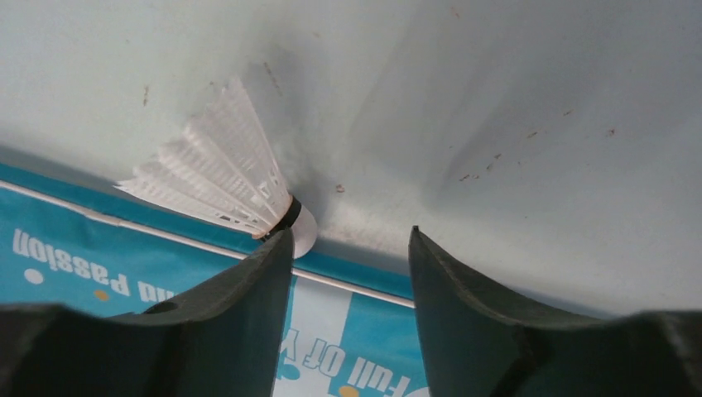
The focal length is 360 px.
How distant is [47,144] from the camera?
0.194 m

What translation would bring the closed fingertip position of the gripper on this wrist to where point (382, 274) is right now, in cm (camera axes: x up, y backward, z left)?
(-2.0, -2.5, -1.6)

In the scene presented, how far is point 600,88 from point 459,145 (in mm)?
56

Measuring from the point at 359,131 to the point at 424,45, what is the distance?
0.044m

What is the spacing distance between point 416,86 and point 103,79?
0.498ft

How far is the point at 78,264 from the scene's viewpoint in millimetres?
189

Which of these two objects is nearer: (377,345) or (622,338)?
(622,338)

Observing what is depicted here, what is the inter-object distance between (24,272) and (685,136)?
1.069 feet

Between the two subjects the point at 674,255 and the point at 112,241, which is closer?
the point at 674,255

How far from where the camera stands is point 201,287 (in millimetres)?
90

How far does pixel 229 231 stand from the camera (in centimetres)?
18.4

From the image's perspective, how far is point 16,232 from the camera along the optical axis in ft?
0.624

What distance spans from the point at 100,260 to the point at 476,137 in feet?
0.644

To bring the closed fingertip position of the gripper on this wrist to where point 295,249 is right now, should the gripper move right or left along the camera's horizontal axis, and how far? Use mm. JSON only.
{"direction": "left", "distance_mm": 26}

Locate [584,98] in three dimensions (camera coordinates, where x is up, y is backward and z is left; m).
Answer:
(0.039, -0.136, -0.089)

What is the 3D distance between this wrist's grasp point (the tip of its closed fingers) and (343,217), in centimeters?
2.6

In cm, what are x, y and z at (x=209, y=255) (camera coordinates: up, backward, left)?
(-2.9, -17.8, 7.2)

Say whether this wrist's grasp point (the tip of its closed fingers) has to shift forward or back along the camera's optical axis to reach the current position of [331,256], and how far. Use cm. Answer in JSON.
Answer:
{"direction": "forward", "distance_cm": 3.0}

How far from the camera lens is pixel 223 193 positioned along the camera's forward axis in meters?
0.140

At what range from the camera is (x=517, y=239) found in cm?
16.1

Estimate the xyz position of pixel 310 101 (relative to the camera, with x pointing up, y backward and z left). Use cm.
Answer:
(4.3, -15.7, 1.9)

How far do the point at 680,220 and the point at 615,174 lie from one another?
34 mm

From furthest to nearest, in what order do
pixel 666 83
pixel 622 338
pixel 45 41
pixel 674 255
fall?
pixel 45 41 → pixel 674 255 → pixel 666 83 → pixel 622 338

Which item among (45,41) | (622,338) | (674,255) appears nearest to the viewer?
(622,338)

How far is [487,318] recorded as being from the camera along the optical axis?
2.64 inches

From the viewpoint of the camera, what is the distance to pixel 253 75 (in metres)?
0.158

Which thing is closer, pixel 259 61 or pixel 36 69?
pixel 259 61
